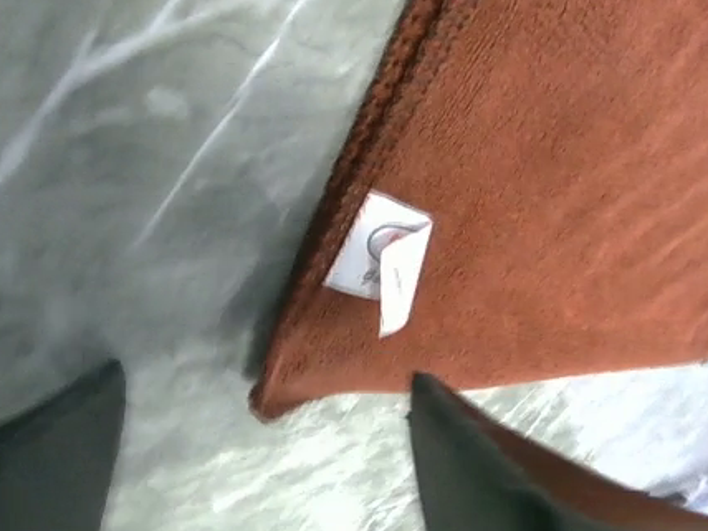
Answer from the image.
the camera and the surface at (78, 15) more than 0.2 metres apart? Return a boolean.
False
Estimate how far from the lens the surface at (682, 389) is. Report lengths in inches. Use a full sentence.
In this image, the depth of the surface at (682, 389) is roughly 16.1 inches.
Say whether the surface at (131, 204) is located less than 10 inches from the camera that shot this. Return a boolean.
True
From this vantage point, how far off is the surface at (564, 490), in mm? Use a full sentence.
The camera sees the surface at (564, 490) at a depth of 82 millimetres.
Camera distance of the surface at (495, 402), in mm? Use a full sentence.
In this image, the depth of the surface at (495, 402) is roughly 268 millimetres.
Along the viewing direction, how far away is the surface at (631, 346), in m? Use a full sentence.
In this image, the depth of the surface at (631, 346) is roughly 0.290 metres.
